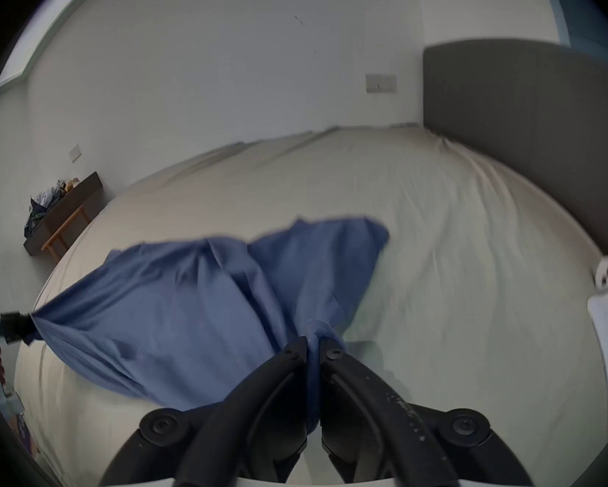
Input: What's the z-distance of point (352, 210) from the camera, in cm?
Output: 38.7 centimeters
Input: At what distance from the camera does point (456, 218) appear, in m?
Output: 0.321 meters
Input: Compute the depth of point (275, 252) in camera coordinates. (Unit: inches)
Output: 11.5 inches
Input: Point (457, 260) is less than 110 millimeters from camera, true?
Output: no
